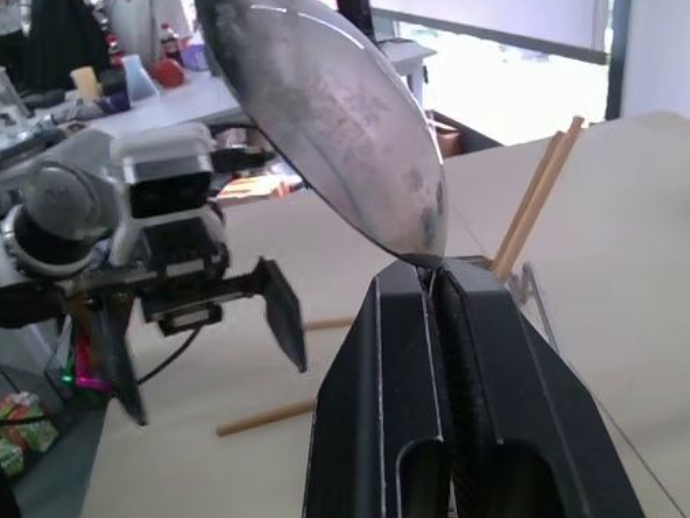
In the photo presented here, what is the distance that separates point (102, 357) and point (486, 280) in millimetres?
219

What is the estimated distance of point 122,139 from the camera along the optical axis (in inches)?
9.72

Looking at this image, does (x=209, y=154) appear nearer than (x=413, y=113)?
No

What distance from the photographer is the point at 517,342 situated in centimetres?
6.8

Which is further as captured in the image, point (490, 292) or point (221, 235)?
point (221, 235)

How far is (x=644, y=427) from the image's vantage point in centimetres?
37.0

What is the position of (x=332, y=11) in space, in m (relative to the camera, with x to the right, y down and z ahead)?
(-0.003, -0.060, 0.129)

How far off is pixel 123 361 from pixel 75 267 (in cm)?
16.7

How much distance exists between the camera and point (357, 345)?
0.07 meters

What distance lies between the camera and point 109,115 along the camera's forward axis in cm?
140.5

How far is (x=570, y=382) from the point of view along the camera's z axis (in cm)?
6.4

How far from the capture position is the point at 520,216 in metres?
0.32

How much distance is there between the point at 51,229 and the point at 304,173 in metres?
0.33

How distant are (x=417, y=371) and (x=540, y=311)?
449 millimetres

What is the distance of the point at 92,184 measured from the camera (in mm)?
339

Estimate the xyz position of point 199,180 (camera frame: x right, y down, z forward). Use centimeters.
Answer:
(-7.1, -3.9, 26.3)

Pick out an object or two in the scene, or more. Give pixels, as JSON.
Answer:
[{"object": "bowl", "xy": [325, 112]}]
